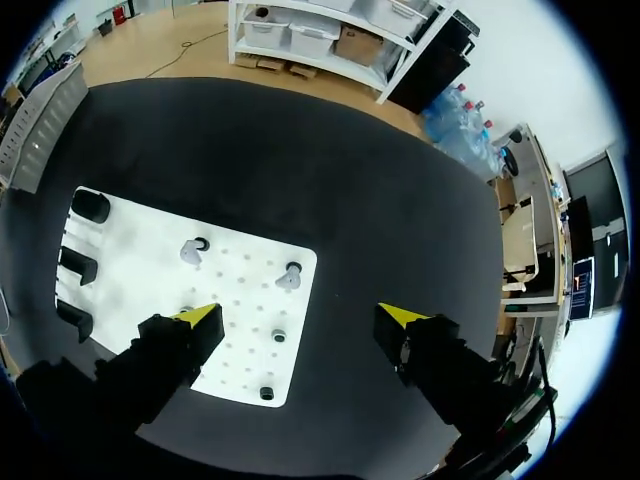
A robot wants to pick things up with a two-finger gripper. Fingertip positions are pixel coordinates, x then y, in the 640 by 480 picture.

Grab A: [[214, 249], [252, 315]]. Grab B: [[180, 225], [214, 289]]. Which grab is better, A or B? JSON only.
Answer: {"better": "B", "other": "finger_hits_object"}

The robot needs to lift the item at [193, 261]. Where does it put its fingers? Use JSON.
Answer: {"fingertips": [[166, 255], [228, 251]]}

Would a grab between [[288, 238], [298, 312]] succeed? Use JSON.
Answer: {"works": true}

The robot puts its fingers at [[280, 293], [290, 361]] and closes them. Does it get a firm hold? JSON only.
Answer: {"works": false, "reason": "finger_hits_object"}

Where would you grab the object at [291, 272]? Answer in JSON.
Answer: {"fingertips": [[281, 299], [288, 252]]}

